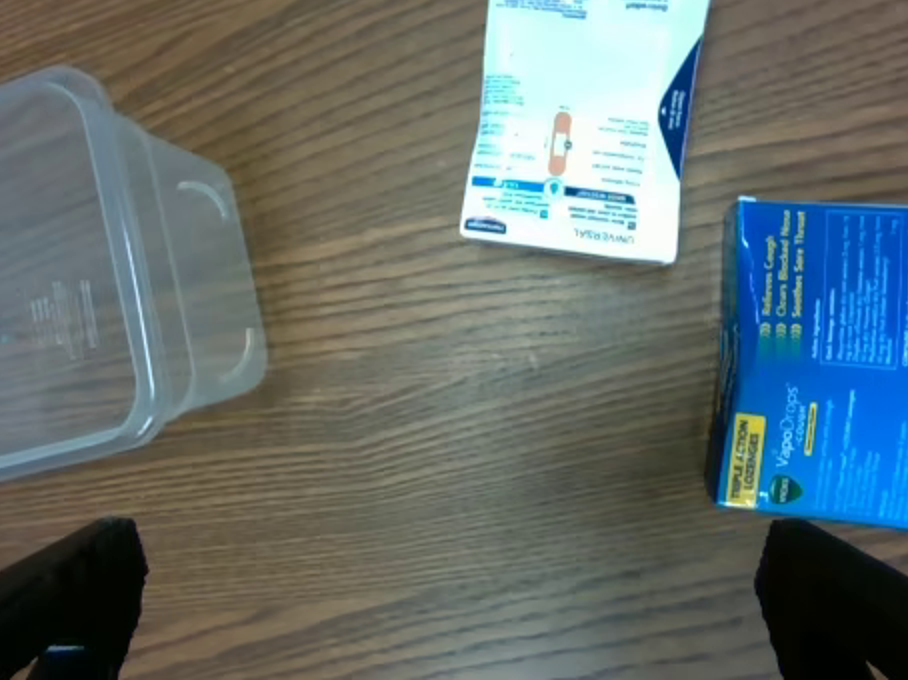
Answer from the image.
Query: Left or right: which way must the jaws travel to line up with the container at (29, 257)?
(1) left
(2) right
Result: (1)
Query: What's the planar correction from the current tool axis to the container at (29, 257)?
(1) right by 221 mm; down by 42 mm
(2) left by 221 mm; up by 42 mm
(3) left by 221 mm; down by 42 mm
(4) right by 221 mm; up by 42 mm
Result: (3)
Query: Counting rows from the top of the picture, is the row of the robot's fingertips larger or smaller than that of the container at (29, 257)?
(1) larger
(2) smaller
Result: (1)
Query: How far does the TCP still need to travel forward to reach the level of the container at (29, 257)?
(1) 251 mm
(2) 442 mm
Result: (1)
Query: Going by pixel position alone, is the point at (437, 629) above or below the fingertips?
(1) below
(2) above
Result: (1)
